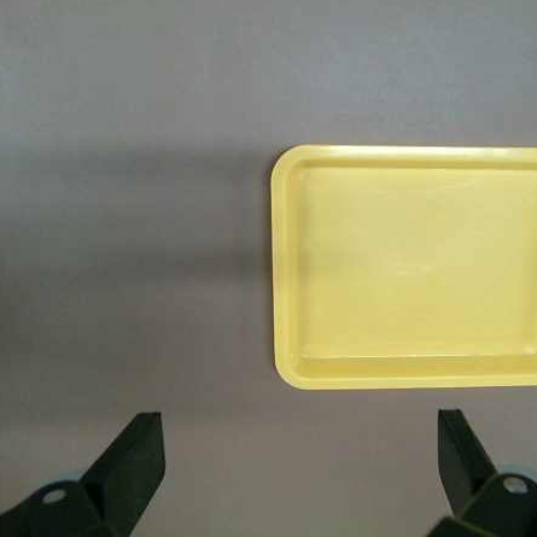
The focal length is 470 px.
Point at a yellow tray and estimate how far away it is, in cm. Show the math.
Position in the image: (292, 260)
Edges: (436, 147), (436, 386)
Size in pixels = 386 - 147 = 239 px
Actual size ≈ 26.1 cm
Depth = focal length * actual size / size in pixels = 470 * 26.1 / 239 = 51.3 cm
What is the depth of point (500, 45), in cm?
45.3
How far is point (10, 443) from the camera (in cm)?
54.2
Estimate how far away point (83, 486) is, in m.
0.11
